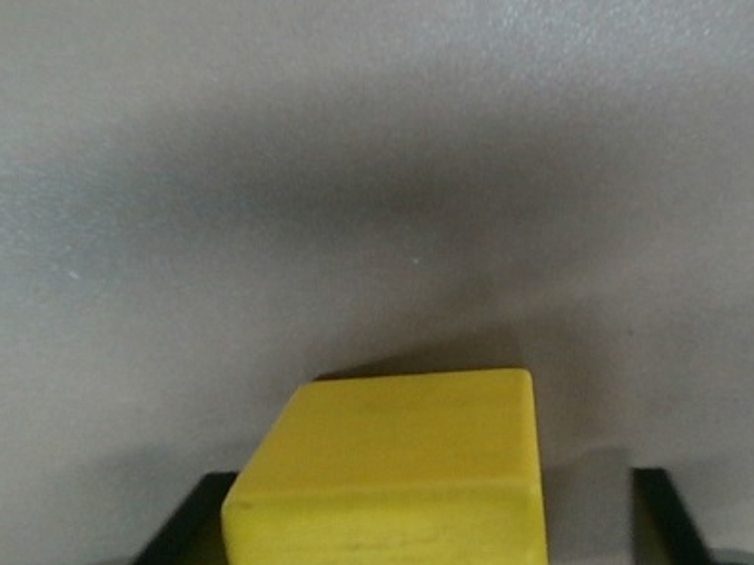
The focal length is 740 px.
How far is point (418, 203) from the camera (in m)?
0.154
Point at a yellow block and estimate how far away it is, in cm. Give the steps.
Position in the image: (386, 514)
Endpoints: (226, 538), (543, 521)
Size in pixels = √((543 - 226)² + (538 - 521)²) = 317 px
Real size ≈ 5.0 cm
Depth = focal length · real size / size in pixels = 740 · 5.0 / 317 = 11.7 cm
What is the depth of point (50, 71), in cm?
14.9
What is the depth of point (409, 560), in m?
0.116
